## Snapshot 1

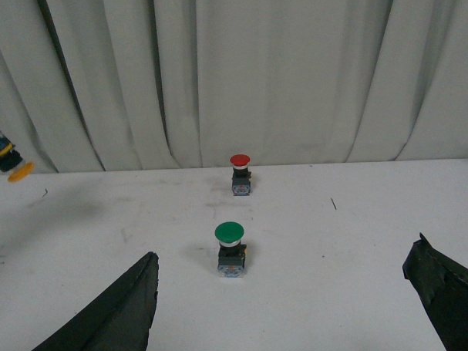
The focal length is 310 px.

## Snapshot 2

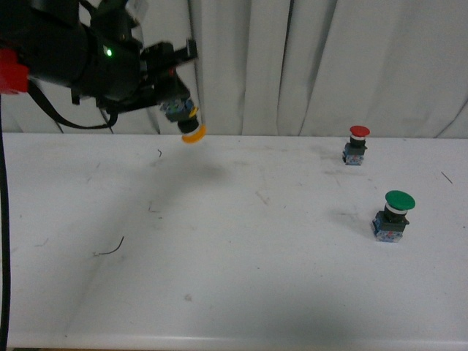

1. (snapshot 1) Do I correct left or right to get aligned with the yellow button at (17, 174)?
left
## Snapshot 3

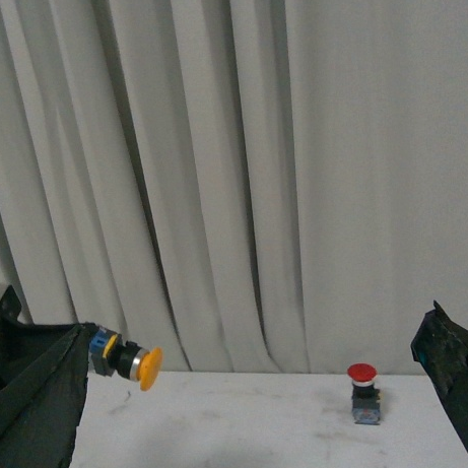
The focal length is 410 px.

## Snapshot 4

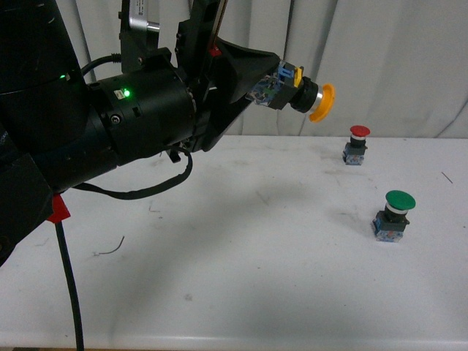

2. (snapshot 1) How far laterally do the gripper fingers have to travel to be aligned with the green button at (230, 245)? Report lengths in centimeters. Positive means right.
-3.1
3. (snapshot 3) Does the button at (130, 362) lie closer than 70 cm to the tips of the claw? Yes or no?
yes
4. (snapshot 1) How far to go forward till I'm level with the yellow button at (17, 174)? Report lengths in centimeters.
28.6
